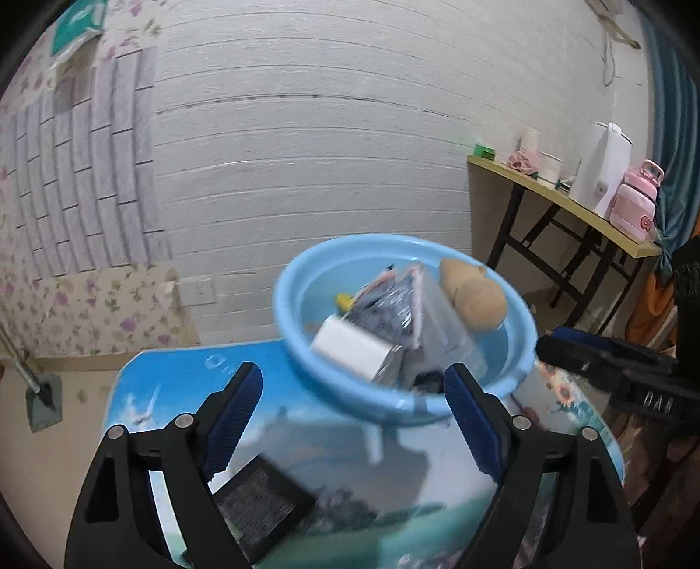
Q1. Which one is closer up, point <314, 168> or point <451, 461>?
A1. In the depth comparison of point <314, 168> and point <451, 461>, the closer one is point <451, 461>.

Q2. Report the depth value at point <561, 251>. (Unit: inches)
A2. The estimated depth of point <561, 251> from the camera is 45.6 inches.

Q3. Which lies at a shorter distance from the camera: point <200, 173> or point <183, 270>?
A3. In the comparison between point <200, 173> and point <183, 270>, the closer to the camera is point <200, 173>.

